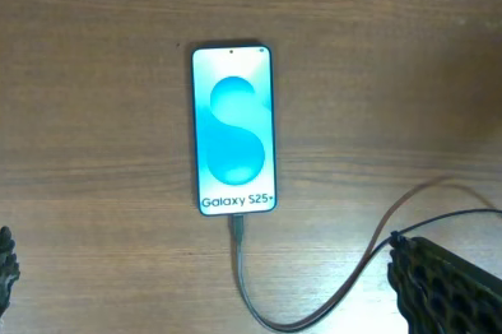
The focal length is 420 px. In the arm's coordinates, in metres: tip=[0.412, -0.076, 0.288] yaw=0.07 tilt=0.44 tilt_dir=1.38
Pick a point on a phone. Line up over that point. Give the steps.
Phone: pixel (233, 125)
Spot straight below the gripper: (172, 134)
Error right in the image ≈ 0.058 m
Error up in the image ≈ 0.009 m
Image right, in the arm's axes = (cos(yaw), sin(yaw)) = (cos(0.07), sin(0.07)) = (0.998, 0.070)
Image up, in the arm's axes = (-sin(yaw), cos(yaw)) = (-0.070, 0.998)
Move = error right · image right + error up · image up = 0.058 · (0.998, 0.070) + 0.009 · (-0.070, 0.998) = (0.057, 0.013) m
Target = tip + move = (0.412, -0.076) + (0.057, 0.013) = (0.469, -0.063) m
Distance to move = √(0.057² + 0.013²) = 0.058 m
Lined up to begin with (within 0.02 m)? 0.058 ≥ 0.02, so no
